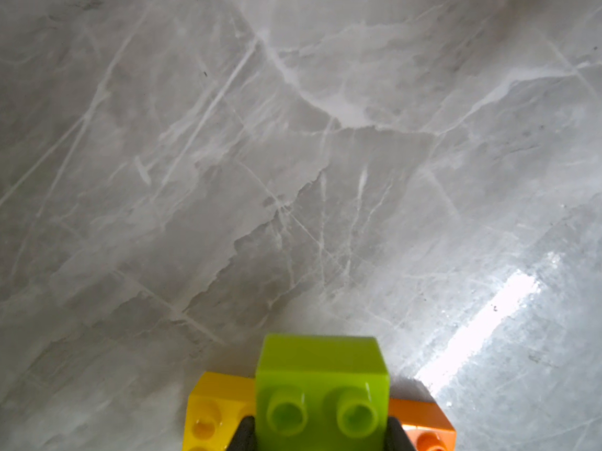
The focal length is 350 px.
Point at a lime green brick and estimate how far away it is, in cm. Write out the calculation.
Pixel: (321, 377)
Edges: (258, 446), (382, 446)
Size in pixels = 382 - 258 = 124 px
Physical size ~ 3.0 cm
Distance from the camera = focal length * physical size / size in pixels = 350 * 3.0 / 124 = 8.5 cm
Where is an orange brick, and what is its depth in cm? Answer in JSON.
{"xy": [429, 429], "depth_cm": 12.6}
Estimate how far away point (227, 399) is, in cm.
12.4
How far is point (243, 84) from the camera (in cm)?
13.5
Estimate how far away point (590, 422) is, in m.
0.147
